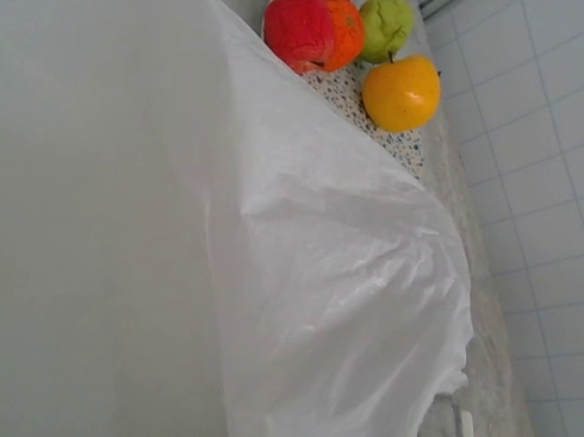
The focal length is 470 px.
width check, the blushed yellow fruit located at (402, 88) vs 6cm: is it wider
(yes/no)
Yes
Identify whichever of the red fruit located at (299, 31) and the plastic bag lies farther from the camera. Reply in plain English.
Checking the red fruit located at (299, 31) against the plastic bag, the farther from the camera turns out to be the red fruit.
